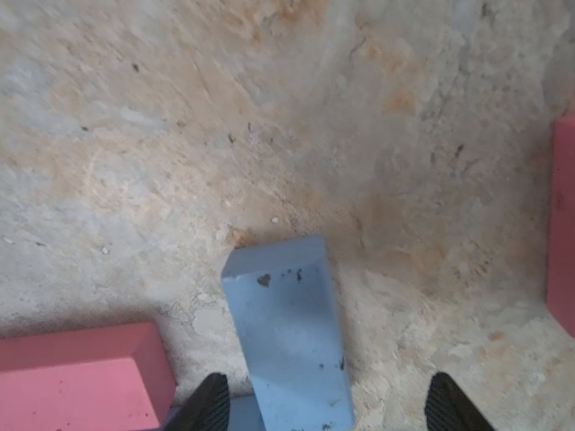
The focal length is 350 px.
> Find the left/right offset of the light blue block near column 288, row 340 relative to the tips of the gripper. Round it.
1 cm to the left
